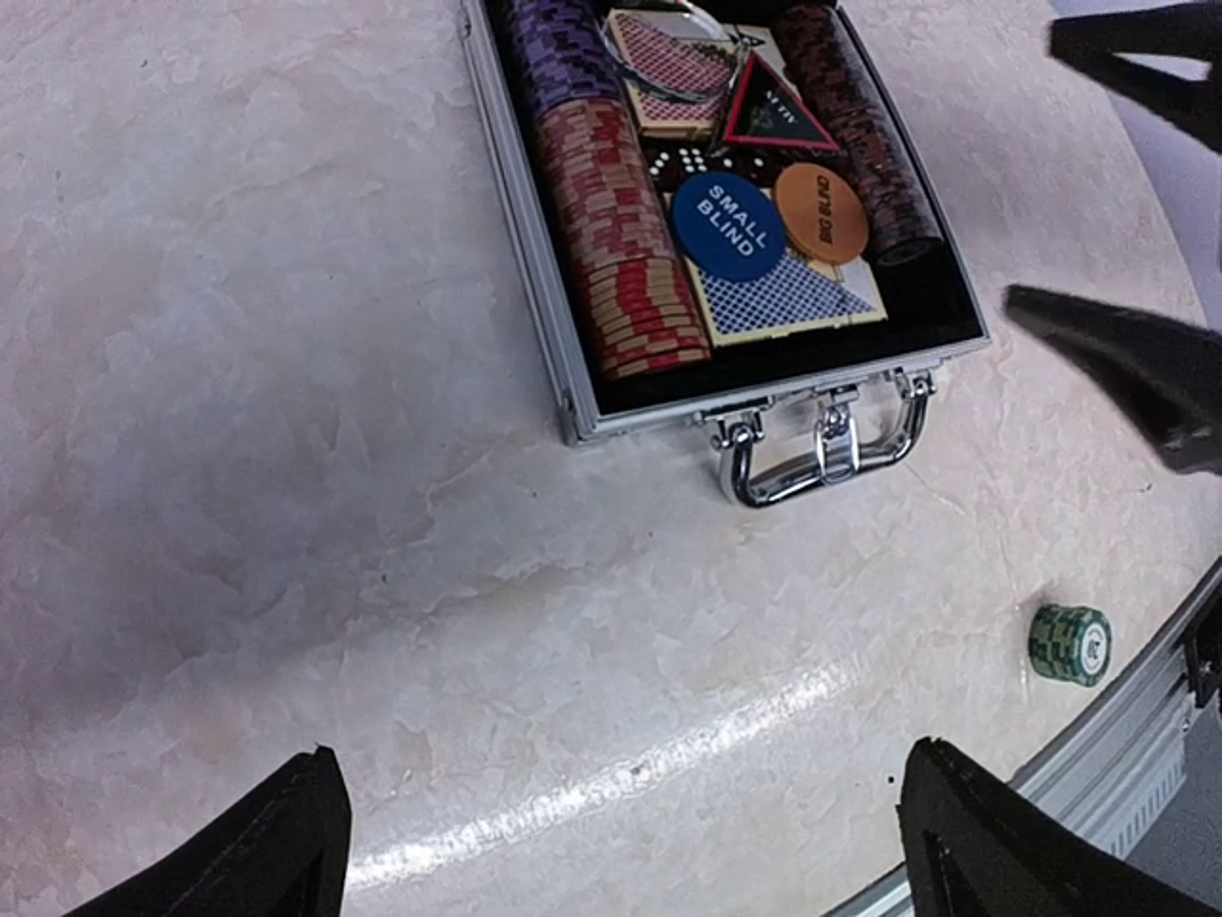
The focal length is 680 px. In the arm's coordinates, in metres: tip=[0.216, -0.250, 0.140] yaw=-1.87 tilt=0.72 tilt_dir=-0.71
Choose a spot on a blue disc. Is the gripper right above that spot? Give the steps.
Blue disc: pixel (728, 224)
Where the gripper would land: (491, 684)
Offset right in the picture ≈ 0.083 m
Offset up in the picture ≈ 0.167 m
Picture right, in the arm's axes = (cos(yaw), sin(yaw)) = (cos(-1.87), sin(-1.87)) = (-0.295, -0.956)
Picture up, in the arm's axes = (-sin(yaw), cos(yaw)) = (0.956, -0.295)
Move = offset right × picture right + offset up × picture up = 0.083 × (-0.295, -0.956) + 0.167 × (0.956, -0.295) = (0.135, -0.129) m
Target = tip + move = (0.216, -0.250) + (0.135, -0.129) = (0.351, -0.379) m
Length of the move = √(0.135² + (-0.129)²) = 0.187 m
Lined up (within 0.02 m)? 0.187 ≥ 0.02, so no
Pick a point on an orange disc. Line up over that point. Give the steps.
Orange disc: pixel (821, 209)
Where the gripper would land: (491, 684)
Offset right in the picture ≈ 0.130 m
Offset up in the picture ≈ 0.185 m
Picture right, in the arm's axes = (cos(yaw), sin(yaw)) = (cos(-1.87), sin(-1.87)) = (-0.295, -0.956)
Picture up, in the arm's axes = (-sin(yaw), cos(yaw)) = (0.956, -0.295)
Move = offset right × picture right + offset up × picture up = 0.130 × (-0.295, -0.956) + 0.185 × (0.956, -0.295) = (0.139, -0.179) m
Target = tip + move = (0.216, -0.250) + (0.139, -0.179) = (0.355, -0.429) m
Length of the move = √(0.139² + (-0.179)²) = 0.227 m
Lined up before moving (within 0.02 m)? 0.227 ≥ 0.02, so no
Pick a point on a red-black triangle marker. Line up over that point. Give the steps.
Red-black triangle marker: pixel (770, 115)
Where the gripper would land: (491, 684)
Offset right in the picture ≈ 0.108 m
Offset up in the picture ≈ 0.225 m
Picture right, in the arm's axes = (cos(yaw), sin(yaw)) = (cos(-1.87), sin(-1.87)) = (-0.295, -0.956)
Picture up, in the arm's axes = (-sin(yaw), cos(yaw)) = (0.956, -0.295)
Move = offset right × picture right + offset up × picture up = 0.108 × (-0.295, -0.956) + 0.225 × (0.956, -0.295) = (0.183, -0.170) m
Target = tip + move = (0.216, -0.250) + (0.183, -0.170) = (0.399, -0.420) m
Length of the move = √(0.183² + (-0.170)²) = 0.250 m
Lined up before moving (within 0.02 m)? 0.250 ≥ 0.02, so no
